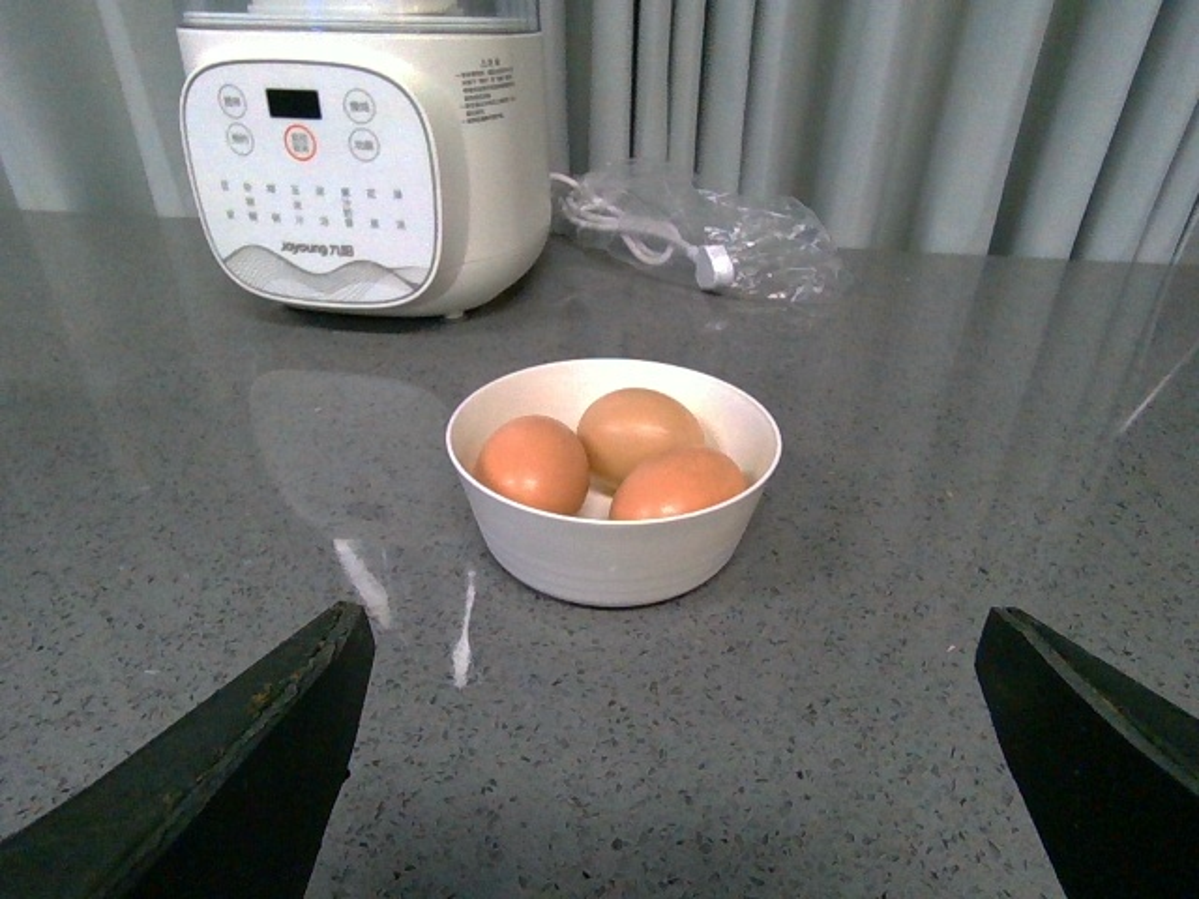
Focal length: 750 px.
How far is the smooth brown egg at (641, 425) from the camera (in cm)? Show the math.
True span ≈ 4.1 cm
Opposite edges: (587, 451), (682, 406)
Span in pixels = √((682 − 587)² + (451 − 406)²) = 105 px
Distance from the camera = focal length × true span ÷ span in pixels = 750 × 4.1 ÷ 105 = 29.3 cm
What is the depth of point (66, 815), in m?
0.064
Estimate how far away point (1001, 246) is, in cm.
68.3
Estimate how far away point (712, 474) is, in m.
0.250
